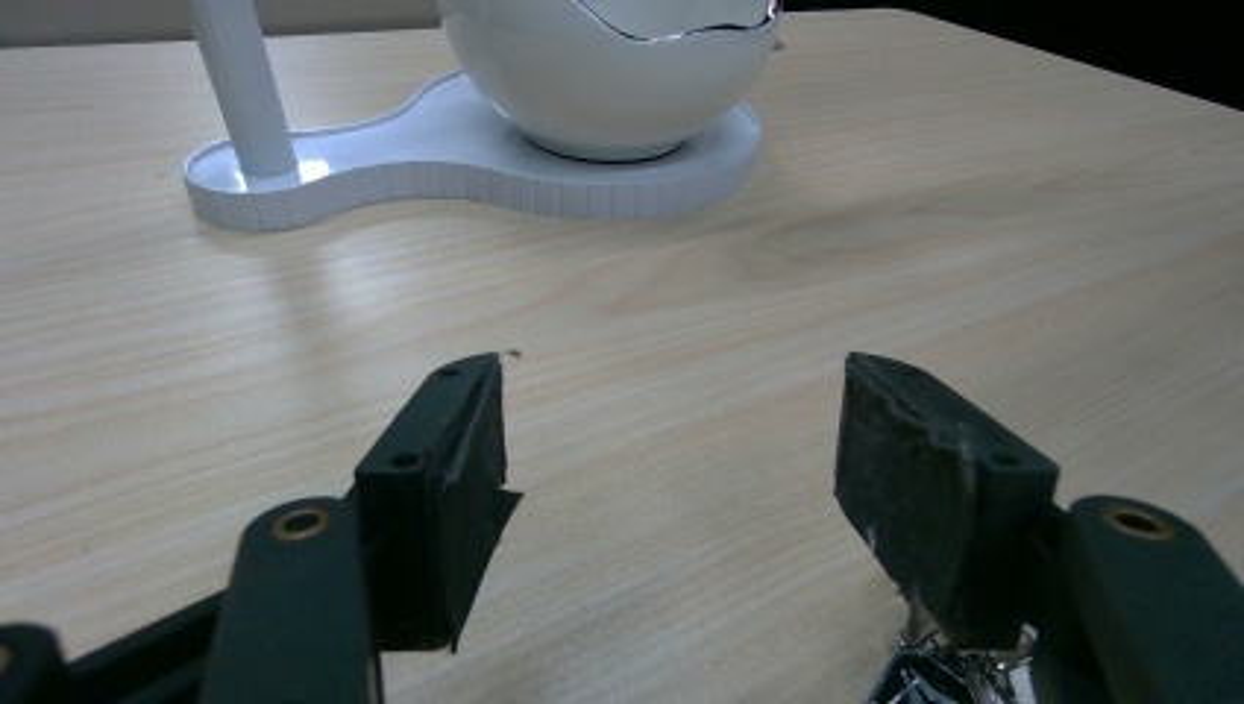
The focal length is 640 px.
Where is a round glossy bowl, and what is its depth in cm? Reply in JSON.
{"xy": [611, 74], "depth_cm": 22.1}
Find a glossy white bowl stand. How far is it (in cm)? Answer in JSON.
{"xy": [274, 180], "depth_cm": 23.5}
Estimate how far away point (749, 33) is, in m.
0.229
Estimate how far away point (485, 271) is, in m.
0.225
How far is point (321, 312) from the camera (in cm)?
20.0
